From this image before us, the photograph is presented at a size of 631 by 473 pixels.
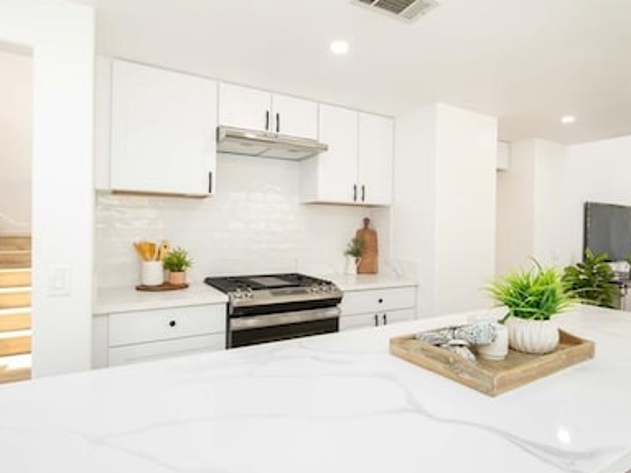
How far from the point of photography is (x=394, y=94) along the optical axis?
2908 mm

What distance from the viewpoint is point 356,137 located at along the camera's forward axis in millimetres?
3259

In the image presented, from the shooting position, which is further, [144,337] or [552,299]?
[144,337]

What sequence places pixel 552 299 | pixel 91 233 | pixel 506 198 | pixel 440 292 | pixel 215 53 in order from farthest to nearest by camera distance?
pixel 506 198 → pixel 440 292 → pixel 215 53 → pixel 91 233 → pixel 552 299

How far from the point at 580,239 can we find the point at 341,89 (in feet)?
13.0

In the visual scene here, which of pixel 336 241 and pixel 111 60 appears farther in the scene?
pixel 336 241

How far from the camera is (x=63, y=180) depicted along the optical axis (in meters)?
1.83

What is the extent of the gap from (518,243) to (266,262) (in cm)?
269

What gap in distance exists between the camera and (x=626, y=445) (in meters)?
0.79

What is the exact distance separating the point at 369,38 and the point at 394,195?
1.60m

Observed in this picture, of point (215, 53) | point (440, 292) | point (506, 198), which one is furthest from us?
point (506, 198)

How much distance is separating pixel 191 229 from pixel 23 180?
4339 mm

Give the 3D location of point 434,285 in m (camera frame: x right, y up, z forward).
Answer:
(0.93, -0.38, 3.08)

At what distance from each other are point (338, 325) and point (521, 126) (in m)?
2.55

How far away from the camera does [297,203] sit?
11.1 feet

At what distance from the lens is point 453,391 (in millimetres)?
1039

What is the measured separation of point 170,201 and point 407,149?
1924mm

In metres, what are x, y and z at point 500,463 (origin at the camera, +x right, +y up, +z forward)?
(0.34, -0.42, 0.73)

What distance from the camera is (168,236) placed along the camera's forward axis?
291 centimetres

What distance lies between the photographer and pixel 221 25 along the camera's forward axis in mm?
1995

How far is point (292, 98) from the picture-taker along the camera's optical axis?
2.96 metres

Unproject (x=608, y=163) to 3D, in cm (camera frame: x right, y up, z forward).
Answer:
(411, 102, 538)

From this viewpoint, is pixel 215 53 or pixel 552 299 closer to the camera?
pixel 552 299
